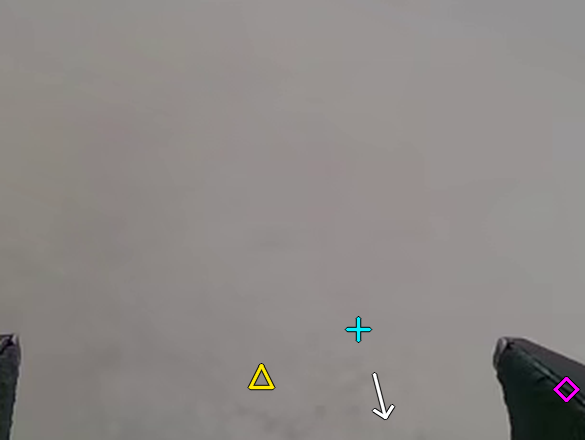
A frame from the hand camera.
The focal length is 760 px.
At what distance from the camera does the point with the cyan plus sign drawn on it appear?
0.190 m or so.

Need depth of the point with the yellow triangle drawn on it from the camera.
That's 0.176 m.

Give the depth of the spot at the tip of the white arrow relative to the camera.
The depth is 0.170 m.

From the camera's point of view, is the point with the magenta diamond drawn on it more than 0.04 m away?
yes

